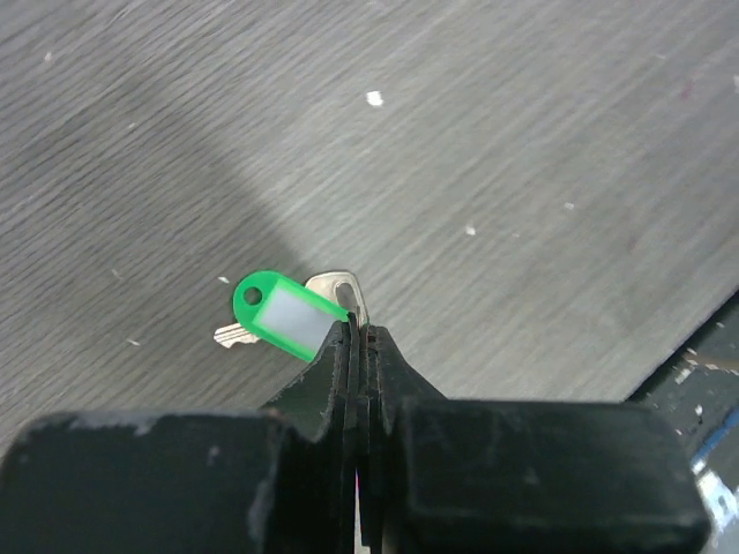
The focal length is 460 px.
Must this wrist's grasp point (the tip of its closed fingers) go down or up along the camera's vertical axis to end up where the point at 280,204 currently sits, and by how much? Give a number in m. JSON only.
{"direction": "up", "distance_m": 0.043}

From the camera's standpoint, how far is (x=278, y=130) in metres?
0.148

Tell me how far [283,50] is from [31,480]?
0.144 meters

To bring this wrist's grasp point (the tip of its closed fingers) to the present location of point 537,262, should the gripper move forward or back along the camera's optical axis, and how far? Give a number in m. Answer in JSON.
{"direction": "forward", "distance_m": 0.044}

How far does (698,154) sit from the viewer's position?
21.3 cm

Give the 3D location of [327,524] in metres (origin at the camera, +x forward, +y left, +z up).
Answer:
(0.064, 0.006, -0.035)

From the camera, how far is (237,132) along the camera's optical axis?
0.144m

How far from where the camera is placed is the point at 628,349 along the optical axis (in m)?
0.223

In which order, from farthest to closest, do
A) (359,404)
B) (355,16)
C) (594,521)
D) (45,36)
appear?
(355,16), (45,36), (359,404), (594,521)

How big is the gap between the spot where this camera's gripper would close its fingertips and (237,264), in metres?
0.048

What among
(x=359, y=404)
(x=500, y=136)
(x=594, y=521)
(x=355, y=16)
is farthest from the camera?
(x=500, y=136)

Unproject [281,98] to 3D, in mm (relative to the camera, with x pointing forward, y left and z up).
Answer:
(147, 29, 59)

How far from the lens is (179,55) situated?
0.443ft

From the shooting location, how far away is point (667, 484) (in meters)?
0.031

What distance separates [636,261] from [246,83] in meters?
0.187

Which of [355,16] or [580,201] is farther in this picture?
[580,201]

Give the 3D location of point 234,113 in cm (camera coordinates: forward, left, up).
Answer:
(14.3, 4.3, 5.3)

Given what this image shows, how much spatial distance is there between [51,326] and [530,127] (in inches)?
7.20

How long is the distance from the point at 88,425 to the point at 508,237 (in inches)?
6.85

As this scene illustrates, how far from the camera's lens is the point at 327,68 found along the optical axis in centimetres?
15.0

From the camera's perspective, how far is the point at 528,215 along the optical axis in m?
0.187

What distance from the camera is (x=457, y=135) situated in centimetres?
17.0

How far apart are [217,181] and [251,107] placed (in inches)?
1.02

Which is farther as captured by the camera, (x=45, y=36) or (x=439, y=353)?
(x=439, y=353)

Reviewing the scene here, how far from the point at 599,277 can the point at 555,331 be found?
0.033 m

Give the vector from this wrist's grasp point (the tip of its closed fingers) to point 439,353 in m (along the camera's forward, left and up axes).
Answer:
(0.036, -0.031, -0.012)

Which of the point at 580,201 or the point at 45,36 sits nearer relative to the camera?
the point at 45,36
